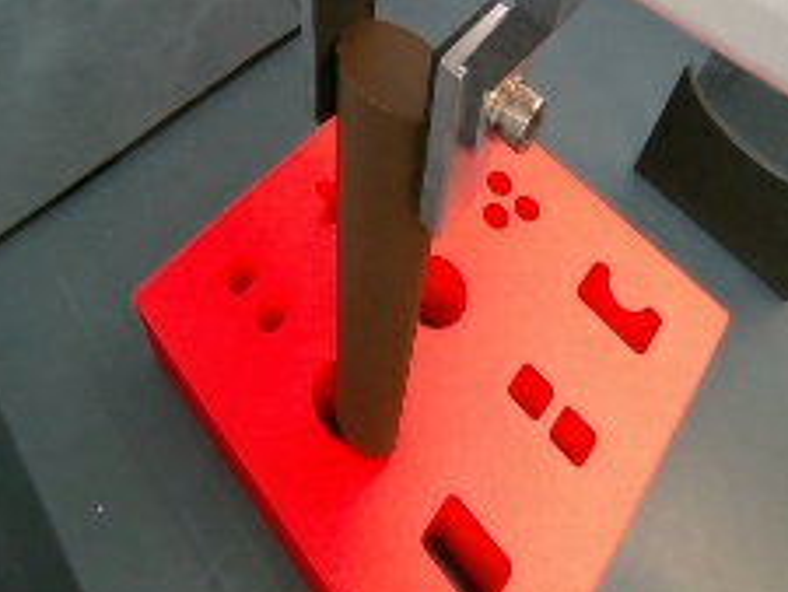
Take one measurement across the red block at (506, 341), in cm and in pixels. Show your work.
Actual span: about 23.2 cm
Edge pixels: (284, 541), (631, 230)
Span in the image = sqrt((631 - 284)^2 + (541 - 230)^2) = 466 px
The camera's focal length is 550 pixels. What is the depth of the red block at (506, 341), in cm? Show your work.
Depth = focal length * actual span / span in the image = 550 * 23.2 / 466 = 27.4 cm
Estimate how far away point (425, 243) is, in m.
0.17
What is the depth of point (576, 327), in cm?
28.9
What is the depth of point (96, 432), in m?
0.30
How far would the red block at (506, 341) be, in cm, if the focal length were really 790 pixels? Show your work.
Depth = focal length * actual span / span in the image = 790 * 23.2 / 466 = 39.3 cm
